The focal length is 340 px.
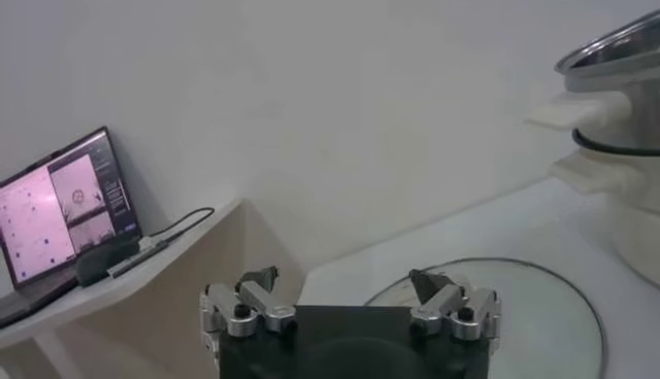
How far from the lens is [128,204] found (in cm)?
69.6

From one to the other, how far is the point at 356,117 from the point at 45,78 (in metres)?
0.653

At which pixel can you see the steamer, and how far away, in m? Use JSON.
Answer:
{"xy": [618, 113], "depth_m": 0.246}

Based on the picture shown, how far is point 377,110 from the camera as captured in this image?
0.619 m

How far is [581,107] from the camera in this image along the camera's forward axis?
0.262m

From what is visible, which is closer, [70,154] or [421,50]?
[421,50]

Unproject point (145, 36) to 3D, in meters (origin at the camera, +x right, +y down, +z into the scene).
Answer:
(-0.358, -0.298, 0.648)

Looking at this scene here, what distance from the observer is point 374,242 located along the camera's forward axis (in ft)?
2.241

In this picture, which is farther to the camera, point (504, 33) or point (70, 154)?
point (70, 154)

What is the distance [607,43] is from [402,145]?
12.86 inches

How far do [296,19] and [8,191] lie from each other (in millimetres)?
763

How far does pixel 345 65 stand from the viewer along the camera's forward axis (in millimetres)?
607

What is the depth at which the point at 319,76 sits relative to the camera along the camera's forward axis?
0.619m

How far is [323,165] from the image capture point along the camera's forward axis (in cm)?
66.1

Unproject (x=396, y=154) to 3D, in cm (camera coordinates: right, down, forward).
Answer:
(12.1, -6.7, 63.4)

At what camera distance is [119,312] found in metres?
0.813

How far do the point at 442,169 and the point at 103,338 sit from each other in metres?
0.901

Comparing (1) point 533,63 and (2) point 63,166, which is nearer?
(1) point 533,63
